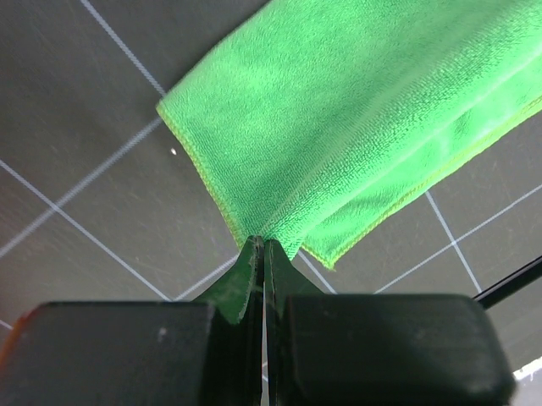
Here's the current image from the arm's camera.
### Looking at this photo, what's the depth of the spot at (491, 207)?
10.4 inches

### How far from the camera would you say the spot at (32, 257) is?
9.0 inches

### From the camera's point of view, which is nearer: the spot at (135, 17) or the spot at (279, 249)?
The spot at (279, 249)

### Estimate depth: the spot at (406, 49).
6.1 inches

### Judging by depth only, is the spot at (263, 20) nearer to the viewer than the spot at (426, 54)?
Nope

